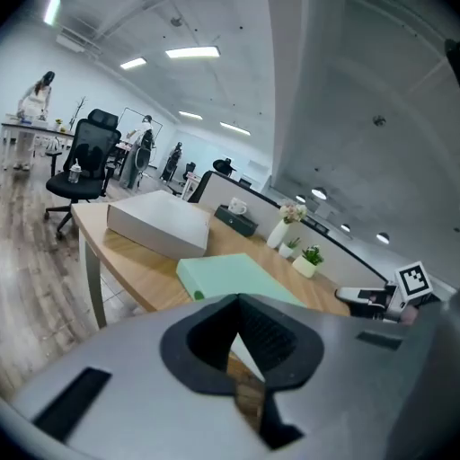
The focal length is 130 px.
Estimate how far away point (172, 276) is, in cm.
24.3
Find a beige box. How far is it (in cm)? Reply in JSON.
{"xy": [162, 223], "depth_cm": 28.7}
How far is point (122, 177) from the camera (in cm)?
213.6
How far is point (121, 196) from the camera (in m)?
1.930
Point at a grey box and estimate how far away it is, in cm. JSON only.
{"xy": [246, 227], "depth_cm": 74.5}
